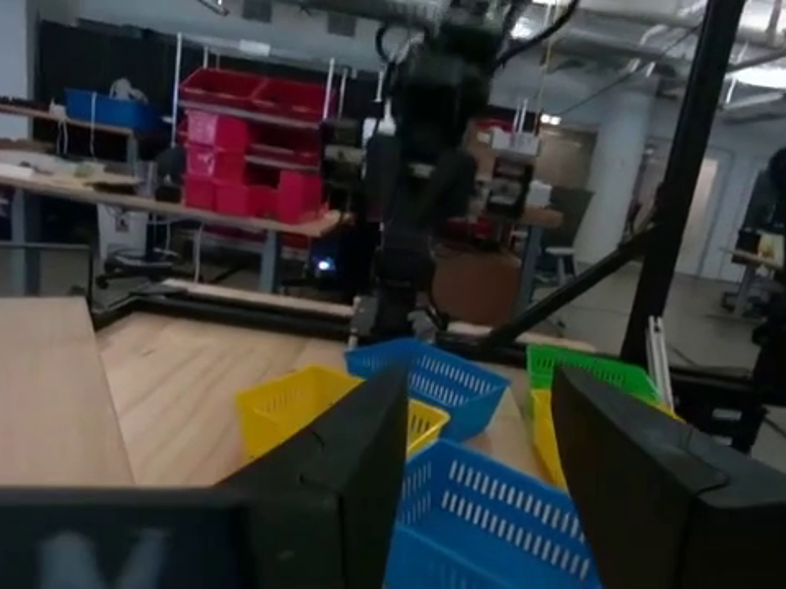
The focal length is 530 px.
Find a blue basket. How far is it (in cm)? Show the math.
Location: (454, 385)
Edge pixels: (357, 349), (492, 416)
Size in pixels = √((492 - 357)² + (416 - 349)²) = 151 px
Physical size ≈ 16.6 cm
Depth = focal length × physical size / size in pixels = 530 × 16.6 / 151 = 58.3 cm
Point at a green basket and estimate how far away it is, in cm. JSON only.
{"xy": [618, 368], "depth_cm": 70.2}
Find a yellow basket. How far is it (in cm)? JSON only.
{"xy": [282, 403], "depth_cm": 50.0}
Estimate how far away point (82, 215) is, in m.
3.945
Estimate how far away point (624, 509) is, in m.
0.076
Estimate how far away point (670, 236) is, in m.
0.751
